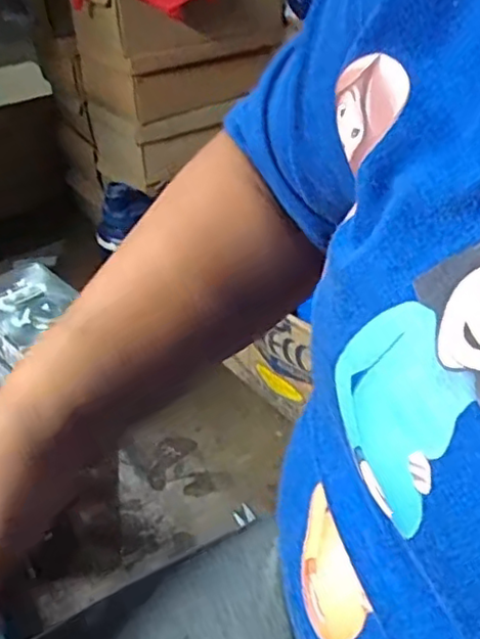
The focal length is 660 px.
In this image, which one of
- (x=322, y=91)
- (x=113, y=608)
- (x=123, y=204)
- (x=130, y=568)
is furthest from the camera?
(x=123, y=204)

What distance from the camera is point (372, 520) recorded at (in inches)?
7.29

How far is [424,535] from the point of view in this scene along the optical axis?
0.505 feet

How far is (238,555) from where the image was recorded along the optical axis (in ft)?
1.059

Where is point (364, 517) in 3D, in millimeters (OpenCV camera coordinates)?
(36, 57, 190)

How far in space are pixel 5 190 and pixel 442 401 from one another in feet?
4.583

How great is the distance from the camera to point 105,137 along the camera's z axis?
1177 millimetres

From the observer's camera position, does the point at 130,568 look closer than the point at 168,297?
No

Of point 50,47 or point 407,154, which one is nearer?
point 407,154

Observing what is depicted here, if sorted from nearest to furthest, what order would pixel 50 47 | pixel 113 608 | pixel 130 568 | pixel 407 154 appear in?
pixel 407 154 < pixel 113 608 < pixel 130 568 < pixel 50 47

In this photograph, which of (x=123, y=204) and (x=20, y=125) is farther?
(x=20, y=125)

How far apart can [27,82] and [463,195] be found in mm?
1280

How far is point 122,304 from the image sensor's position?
0.306 metres

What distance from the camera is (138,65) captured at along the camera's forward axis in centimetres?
102.1

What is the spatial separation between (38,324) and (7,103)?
2.197ft

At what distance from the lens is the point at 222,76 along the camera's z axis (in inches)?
43.17

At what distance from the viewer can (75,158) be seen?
1.463m

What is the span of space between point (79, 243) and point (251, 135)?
1.073 metres

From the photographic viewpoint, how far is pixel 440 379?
0.506 feet

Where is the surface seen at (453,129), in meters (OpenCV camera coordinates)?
(0.060, -0.053, 0.181)

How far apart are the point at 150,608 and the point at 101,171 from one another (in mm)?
1014

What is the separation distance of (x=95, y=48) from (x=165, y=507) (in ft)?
2.410

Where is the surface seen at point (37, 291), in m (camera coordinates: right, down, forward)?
(-0.259, -0.036, 0.856)
